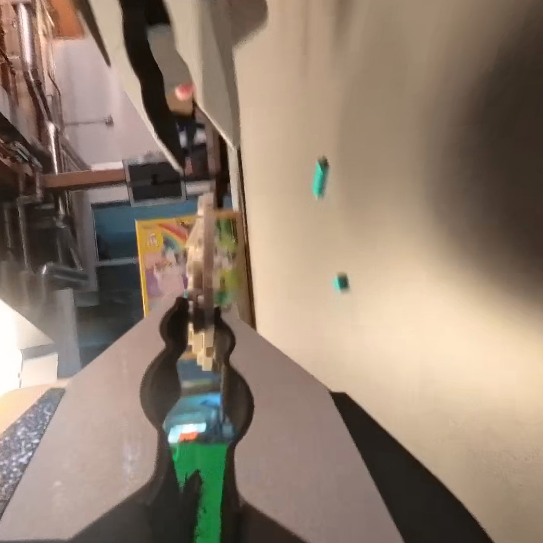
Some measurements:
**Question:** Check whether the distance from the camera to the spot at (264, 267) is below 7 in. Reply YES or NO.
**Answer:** NO

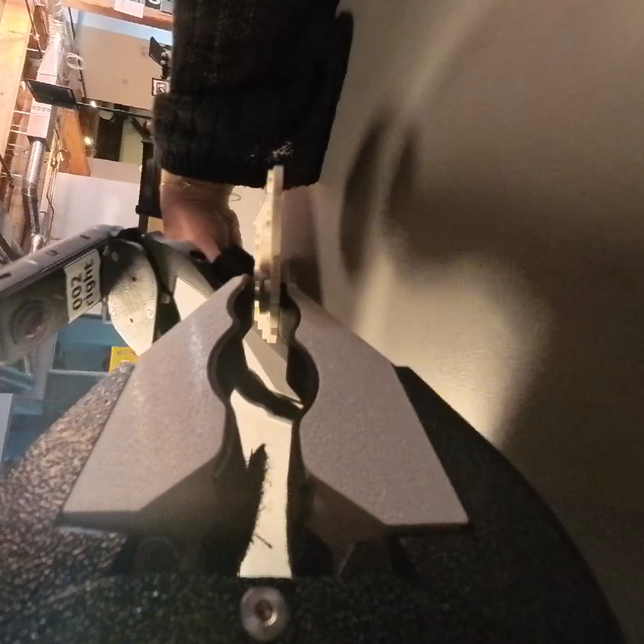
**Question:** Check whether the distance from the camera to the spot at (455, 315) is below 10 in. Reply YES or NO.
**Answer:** YES

